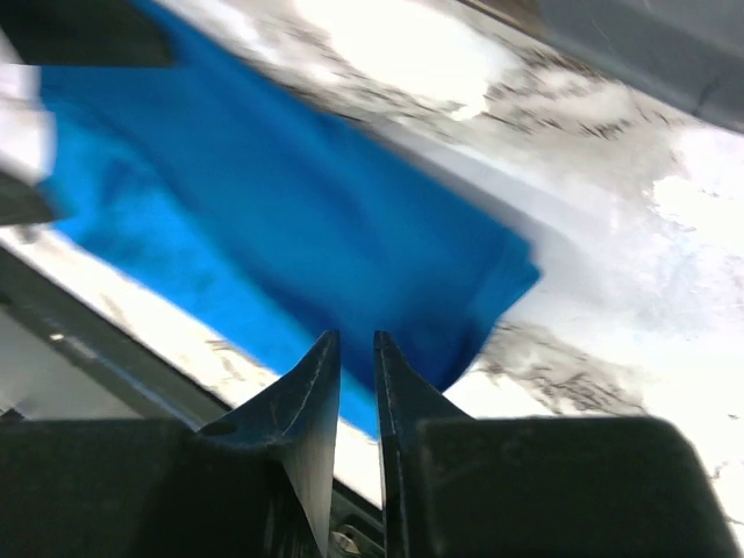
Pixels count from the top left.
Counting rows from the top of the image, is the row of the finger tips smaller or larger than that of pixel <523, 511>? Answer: smaller
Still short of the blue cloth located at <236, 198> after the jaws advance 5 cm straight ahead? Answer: yes
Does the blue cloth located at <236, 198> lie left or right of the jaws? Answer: left
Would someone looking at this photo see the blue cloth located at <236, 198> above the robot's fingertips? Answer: yes
